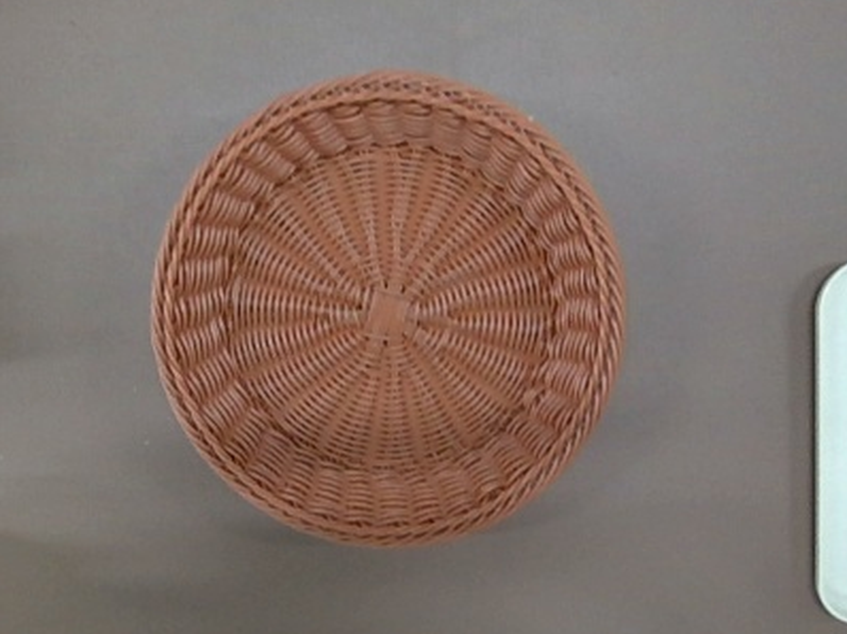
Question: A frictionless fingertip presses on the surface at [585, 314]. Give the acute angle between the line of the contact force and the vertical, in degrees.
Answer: 55

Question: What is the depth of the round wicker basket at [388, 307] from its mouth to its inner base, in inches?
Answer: 1.9

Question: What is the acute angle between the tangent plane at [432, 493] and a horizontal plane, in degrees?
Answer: 48

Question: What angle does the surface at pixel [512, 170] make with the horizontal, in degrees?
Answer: 60

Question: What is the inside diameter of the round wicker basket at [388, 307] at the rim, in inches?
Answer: 10.8

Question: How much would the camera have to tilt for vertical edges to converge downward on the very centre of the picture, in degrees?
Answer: 5

